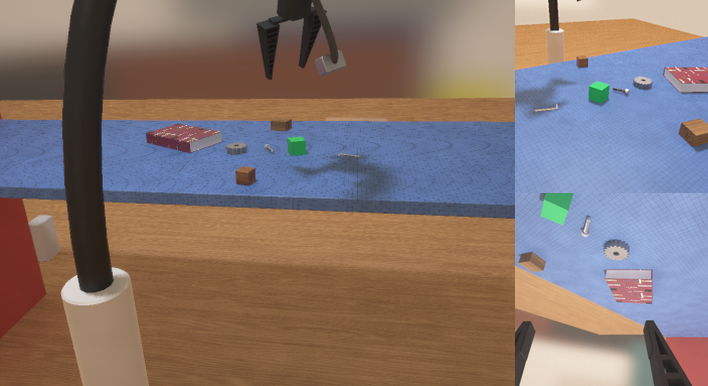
Operator: Range to the book at x=631, y=285, in centimetres? Leave out the unit.
Robot: 50.6
Operator: Order the surface at x=590, y=279 and the block at x=556, y=206 by distance to the camera: which is closest?
Robot: block at x=556, y=206
Operator: Between the surface at x=612, y=286 and the bolt at x=585, y=229, what's closest to the camera?
Robot: bolt at x=585, y=229
Operator: From the camera's point of view, which is nearer: the surface at x=641, y=235 or the surface at x=630, y=275?
Robot: surface at x=641, y=235
Operator: I need to know: is the surface at x=555, y=228 nearer the camera than the surface at x=544, y=282 is?
Robot: yep
Operator: the camera and the gear at x=616, y=250 more than 74 cm apart?
Robot: nope
Operator: depth from camera for the surface at x=551, y=229
Use centimetres. Leave out the unit.
Robot: 37.6
